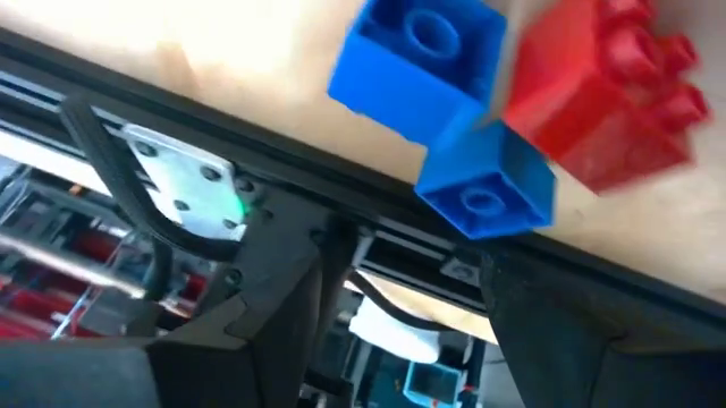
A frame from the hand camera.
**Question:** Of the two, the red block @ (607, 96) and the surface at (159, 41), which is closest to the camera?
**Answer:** the red block @ (607, 96)

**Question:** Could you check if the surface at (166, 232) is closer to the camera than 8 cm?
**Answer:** no

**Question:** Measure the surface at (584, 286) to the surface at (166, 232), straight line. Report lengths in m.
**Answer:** 0.171 m

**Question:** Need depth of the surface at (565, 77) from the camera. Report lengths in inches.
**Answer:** 2.6 in

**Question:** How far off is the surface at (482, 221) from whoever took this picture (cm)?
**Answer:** 12.5 cm

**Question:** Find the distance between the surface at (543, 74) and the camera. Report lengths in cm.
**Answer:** 7.2 cm

